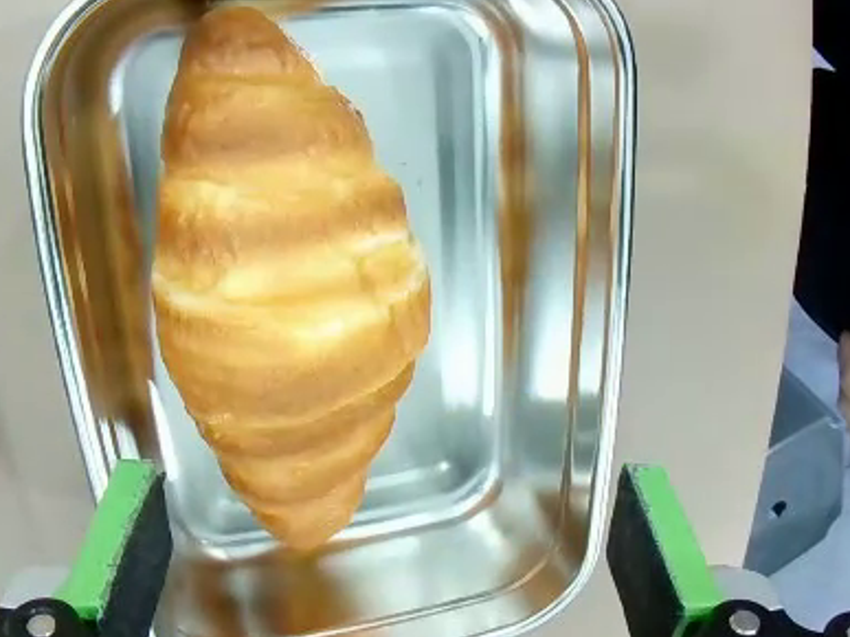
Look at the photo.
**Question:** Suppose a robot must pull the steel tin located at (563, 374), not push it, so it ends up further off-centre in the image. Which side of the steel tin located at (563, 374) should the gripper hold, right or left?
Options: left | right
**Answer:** right

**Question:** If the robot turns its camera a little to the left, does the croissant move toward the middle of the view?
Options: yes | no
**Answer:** yes

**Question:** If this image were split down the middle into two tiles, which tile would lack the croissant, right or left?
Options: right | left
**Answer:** right

